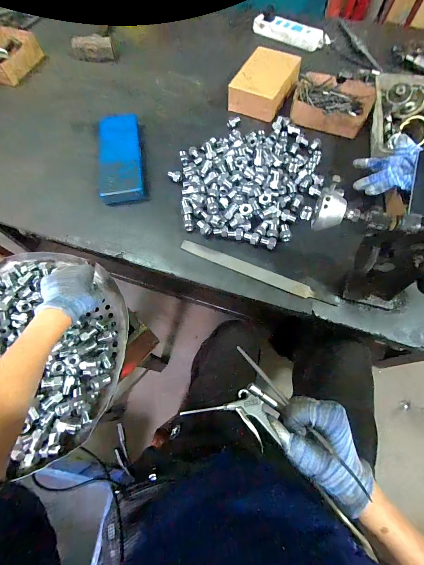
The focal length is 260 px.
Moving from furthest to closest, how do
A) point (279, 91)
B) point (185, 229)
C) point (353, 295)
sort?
point (279, 91) → point (185, 229) → point (353, 295)

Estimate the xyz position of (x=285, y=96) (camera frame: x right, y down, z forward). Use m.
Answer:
(0.183, -0.462, 0.644)

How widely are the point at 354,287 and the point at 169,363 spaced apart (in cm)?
73.2

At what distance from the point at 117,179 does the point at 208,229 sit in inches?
9.24

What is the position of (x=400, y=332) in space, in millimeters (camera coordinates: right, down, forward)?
(321, 85, 440)

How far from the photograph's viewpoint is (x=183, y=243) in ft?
1.680

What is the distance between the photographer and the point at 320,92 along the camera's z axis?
24.49 inches

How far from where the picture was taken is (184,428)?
500 mm

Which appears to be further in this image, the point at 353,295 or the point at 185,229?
the point at 185,229

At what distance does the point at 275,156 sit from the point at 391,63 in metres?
0.541

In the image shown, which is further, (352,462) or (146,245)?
(146,245)

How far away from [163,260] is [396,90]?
2.058 ft

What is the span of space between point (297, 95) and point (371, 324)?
0.537 meters

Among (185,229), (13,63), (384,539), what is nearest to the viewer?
(384,539)

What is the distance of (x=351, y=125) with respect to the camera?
23.33 inches

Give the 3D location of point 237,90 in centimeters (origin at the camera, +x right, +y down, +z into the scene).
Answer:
(6.1, -46.1, 62.2)

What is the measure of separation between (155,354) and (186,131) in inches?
29.06

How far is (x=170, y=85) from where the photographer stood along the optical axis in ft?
2.393

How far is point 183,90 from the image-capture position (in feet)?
2.370

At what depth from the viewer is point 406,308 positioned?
44.4cm

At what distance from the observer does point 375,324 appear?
0.448 meters

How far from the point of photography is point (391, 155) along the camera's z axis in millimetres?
500

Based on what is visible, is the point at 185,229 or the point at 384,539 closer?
the point at 384,539
